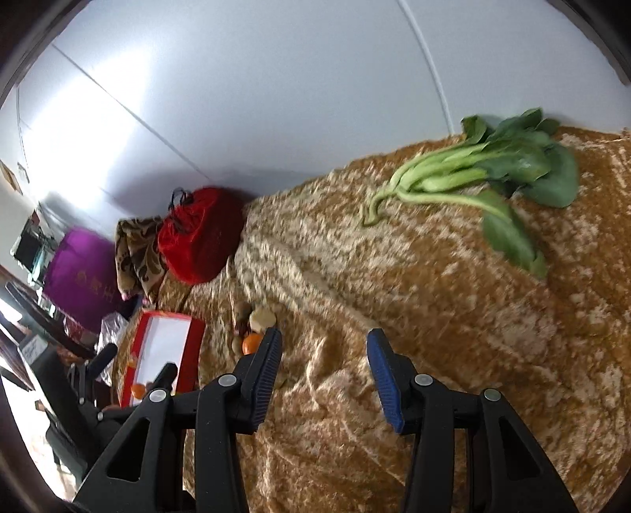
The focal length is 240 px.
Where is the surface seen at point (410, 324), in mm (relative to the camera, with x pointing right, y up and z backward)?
(70, -42, -181)

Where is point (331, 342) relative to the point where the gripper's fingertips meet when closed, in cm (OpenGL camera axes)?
(0.8, -2.9, -8.7)

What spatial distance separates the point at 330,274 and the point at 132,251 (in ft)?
1.515

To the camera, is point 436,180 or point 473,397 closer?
point 473,397

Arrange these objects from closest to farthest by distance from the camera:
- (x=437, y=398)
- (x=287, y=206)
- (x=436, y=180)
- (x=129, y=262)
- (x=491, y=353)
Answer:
1. (x=437, y=398)
2. (x=491, y=353)
3. (x=436, y=180)
4. (x=287, y=206)
5. (x=129, y=262)

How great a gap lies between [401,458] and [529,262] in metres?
0.170

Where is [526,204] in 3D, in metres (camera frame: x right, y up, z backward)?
(0.184, 0.060, -0.155)

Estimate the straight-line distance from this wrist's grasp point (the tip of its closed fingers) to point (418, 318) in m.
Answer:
0.090

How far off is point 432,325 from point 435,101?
22.5 centimetres

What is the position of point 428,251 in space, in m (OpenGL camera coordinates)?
(0.093, 0.017, -0.198)

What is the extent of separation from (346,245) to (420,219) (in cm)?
8.2

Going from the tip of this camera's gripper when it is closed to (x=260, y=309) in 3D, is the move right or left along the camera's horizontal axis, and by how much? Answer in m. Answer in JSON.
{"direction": "left", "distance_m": 0.071}

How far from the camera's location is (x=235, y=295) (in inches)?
12.05

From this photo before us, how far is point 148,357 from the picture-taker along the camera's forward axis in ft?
1.275

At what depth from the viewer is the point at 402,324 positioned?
0.608ft

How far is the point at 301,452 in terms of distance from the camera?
0.566 ft

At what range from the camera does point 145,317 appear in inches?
17.20

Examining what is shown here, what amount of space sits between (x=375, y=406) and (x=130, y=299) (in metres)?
0.714

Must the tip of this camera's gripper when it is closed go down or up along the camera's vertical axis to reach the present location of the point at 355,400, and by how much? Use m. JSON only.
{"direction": "down", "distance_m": 0.065}

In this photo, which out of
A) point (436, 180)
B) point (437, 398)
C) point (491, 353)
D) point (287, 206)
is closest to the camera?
point (437, 398)

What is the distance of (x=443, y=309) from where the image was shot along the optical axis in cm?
17.0

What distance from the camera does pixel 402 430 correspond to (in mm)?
63

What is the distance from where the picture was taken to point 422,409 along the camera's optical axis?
0.066m

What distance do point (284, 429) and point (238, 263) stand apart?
0.236 metres

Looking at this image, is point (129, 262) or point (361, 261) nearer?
point (361, 261)

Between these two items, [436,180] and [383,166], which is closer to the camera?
[436,180]

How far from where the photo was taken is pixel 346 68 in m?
0.182
